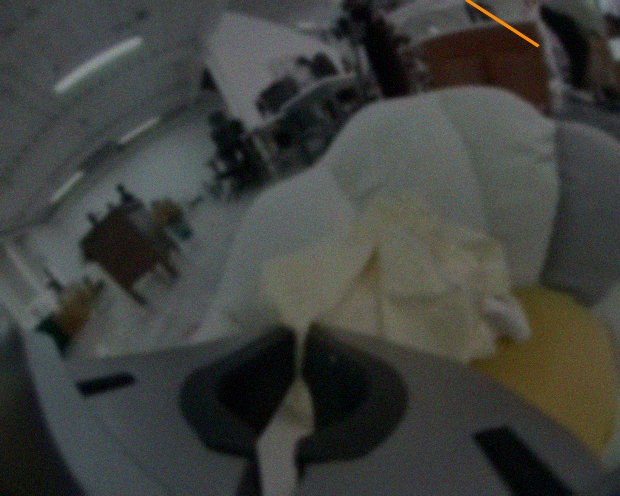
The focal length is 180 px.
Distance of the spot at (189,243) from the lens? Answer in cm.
around 187 cm
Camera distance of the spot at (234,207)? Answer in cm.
around 215 cm
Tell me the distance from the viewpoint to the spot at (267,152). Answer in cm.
around 268 cm
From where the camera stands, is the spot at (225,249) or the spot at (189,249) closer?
the spot at (225,249)
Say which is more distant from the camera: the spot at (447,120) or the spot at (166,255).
the spot at (166,255)
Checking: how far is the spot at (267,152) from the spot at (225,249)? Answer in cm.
around 207 cm
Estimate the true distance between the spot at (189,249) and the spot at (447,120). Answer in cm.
around 210 cm
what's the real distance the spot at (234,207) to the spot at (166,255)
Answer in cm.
around 107 cm
